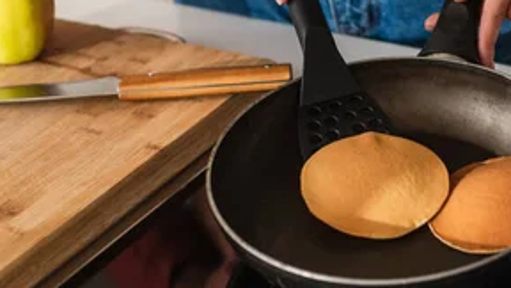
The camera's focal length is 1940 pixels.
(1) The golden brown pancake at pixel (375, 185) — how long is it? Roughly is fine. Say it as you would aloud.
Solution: ten centimetres
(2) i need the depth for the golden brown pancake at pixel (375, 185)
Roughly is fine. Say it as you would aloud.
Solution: one hundred twenty-five centimetres
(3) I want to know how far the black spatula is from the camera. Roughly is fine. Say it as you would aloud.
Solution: one hundred thirty-three centimetres
